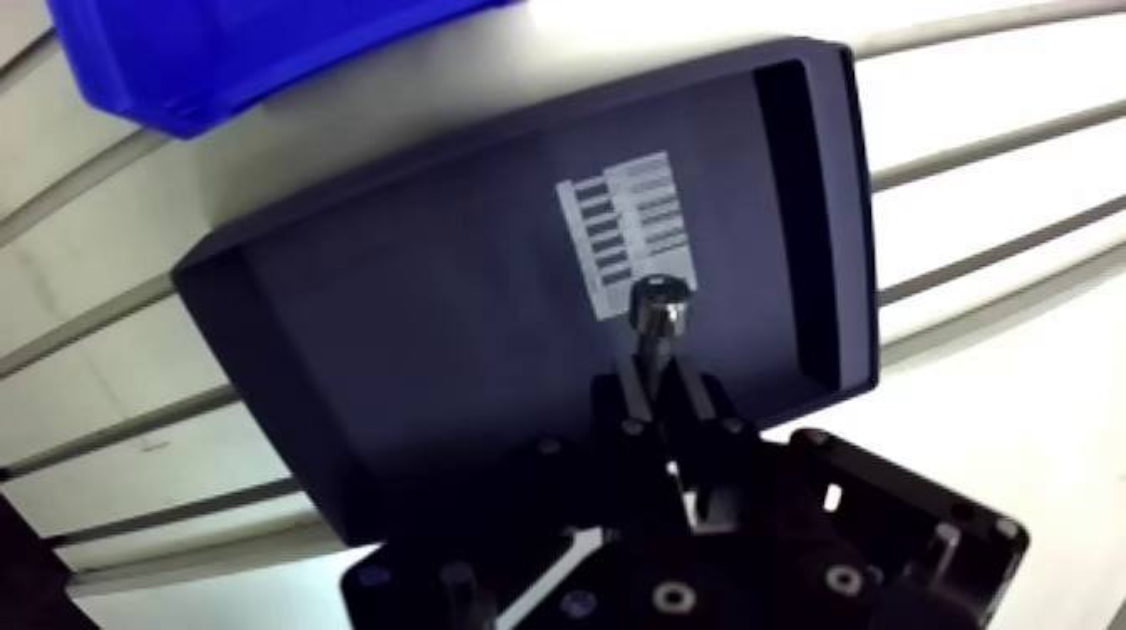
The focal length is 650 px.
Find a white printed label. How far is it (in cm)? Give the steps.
Position in the image: (624, 232)
Edge pixels: (576, 253), (682, 220)
Apparent size = sqrt((682 - 576)^2 + (253 - 220)^2) = 111 px
True size ≈ 3.6 cm
Distance = focal length * true size / apparent size = 650 * 3.6 / 111 = 21.1 cm
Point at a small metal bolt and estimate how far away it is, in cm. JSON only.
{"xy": [659, 307], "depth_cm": 16.2}
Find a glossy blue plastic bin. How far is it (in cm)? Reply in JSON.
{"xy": [235, 52], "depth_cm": 15.5}
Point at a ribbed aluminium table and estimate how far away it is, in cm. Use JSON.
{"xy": [1006, 218], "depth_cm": 21.6}
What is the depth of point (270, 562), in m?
0.26
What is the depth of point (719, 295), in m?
0.22
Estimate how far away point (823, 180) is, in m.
0.18
